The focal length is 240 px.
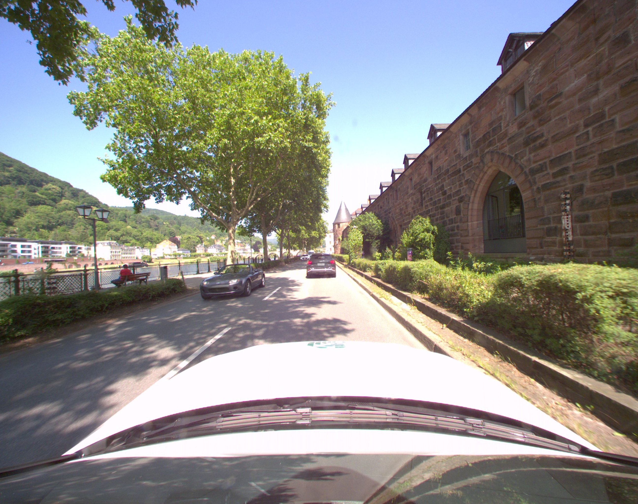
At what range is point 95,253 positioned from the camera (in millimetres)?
10310

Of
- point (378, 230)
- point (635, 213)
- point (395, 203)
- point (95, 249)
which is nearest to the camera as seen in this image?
point (635, 213)

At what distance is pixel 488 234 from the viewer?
44.0ft

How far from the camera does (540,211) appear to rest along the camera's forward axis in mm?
9479

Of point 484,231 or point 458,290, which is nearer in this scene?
point 458,290

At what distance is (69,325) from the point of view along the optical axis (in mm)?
5639

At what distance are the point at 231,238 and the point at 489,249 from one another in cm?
1946

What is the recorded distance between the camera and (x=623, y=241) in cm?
691

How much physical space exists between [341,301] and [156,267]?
16.4 metres

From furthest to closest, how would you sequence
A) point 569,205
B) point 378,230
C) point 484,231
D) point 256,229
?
point 256,229
point 378,230
point 484,231
point 569,205

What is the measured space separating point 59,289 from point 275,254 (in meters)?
43.0

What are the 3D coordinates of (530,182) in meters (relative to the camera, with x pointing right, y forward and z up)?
(8.54, 9.85, 2.75)

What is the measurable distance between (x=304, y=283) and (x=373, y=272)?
376cm

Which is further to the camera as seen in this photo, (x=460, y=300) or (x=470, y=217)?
(x=470, y=217)

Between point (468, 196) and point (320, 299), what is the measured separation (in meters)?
11.6

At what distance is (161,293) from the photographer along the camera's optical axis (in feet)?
28.4

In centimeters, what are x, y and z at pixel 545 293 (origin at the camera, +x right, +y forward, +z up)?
(236, 254, -45)

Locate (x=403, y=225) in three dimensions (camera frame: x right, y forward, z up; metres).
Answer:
(8.35, 24.80, 2.57)

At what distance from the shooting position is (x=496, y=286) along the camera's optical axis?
3211mm

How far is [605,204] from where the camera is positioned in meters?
7.35

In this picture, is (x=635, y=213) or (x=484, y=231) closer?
(x=635, y=213)

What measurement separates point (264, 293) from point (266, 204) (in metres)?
22.9

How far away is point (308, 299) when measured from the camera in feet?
25.4
